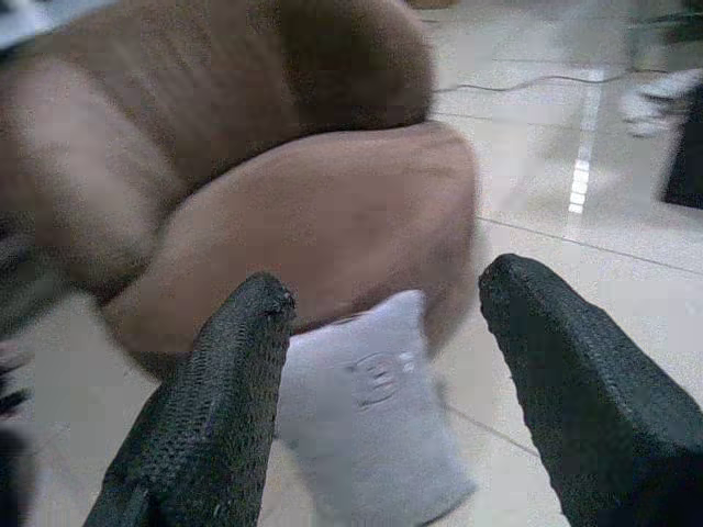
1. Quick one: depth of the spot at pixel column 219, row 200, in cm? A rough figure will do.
86 cm.
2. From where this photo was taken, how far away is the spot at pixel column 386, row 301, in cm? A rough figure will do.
Around 62 cm.
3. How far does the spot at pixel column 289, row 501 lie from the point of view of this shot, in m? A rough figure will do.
It's roughly 0.79 m from the lens.
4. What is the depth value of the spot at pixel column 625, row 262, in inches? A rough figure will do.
Its depth is about 40 in.
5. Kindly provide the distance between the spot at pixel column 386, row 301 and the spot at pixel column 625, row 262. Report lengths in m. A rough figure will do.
roughly 0.70 m
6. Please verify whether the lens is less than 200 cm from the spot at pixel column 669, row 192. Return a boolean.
true
